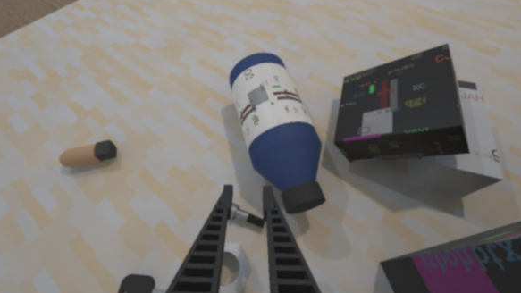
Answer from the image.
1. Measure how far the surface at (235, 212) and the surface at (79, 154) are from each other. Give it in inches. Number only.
6.0
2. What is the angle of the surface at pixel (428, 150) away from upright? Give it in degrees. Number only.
0
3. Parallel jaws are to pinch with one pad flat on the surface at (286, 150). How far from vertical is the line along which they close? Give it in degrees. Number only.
33
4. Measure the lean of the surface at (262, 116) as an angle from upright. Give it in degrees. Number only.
62
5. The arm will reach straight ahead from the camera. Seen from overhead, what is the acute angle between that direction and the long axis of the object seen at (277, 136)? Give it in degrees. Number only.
14
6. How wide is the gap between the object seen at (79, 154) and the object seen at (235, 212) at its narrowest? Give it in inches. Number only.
4.8
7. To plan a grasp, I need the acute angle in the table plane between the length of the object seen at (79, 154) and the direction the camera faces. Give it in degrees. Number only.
77
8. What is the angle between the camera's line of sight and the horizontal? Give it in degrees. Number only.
61
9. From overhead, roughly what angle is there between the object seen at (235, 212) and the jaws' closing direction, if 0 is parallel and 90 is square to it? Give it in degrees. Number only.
21
